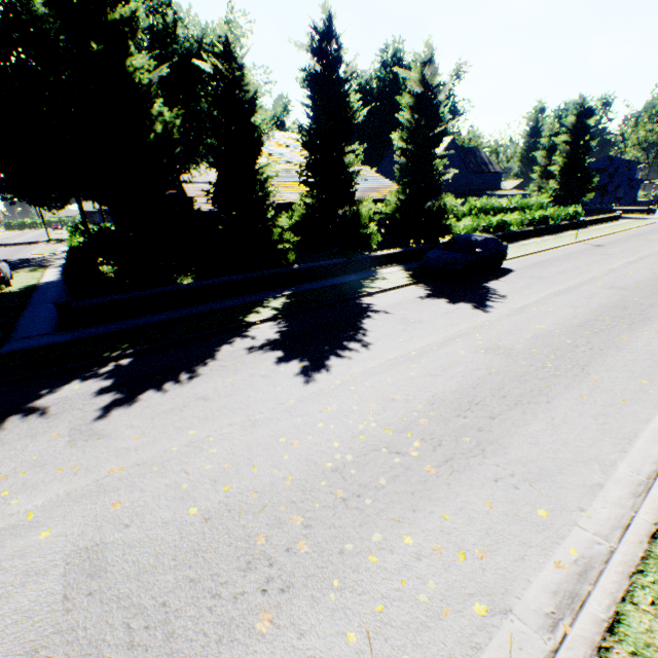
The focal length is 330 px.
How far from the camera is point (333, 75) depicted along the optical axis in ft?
45.1

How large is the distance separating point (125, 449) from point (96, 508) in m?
1.05

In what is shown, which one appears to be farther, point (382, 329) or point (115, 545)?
point (382, 329)

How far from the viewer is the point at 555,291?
38.8 feet

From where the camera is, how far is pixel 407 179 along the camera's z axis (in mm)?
18875

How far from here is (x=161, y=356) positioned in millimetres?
8125

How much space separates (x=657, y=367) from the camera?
6.51 meters

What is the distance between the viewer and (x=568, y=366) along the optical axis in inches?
263

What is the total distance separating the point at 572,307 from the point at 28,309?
1892 centimetres

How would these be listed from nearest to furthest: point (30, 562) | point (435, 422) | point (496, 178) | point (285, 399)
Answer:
1. point (30, 562)
2. point (435, 422)
3. point (285, 399)
4. point (496, 178)

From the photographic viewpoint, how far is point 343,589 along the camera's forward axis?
3023 millimetres

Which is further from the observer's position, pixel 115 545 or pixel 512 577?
pixel 115 545

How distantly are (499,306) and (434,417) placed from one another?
670 centimetres

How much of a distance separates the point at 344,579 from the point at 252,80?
47.6 feet

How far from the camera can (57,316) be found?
1145 centimetres

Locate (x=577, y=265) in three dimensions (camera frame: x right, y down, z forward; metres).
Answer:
(11.89, -3.03, 15.76)

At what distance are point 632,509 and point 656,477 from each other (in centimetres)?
77

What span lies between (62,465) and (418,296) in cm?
1068

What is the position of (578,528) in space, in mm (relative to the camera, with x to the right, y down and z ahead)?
(2632, 2111, 3473)

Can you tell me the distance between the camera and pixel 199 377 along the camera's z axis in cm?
696

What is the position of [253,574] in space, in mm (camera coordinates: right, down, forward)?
(-731, 2373, 3184)

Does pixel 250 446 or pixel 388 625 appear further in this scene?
pixel 250 446

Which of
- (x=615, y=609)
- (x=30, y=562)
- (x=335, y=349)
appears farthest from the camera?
(x=335, y=349)
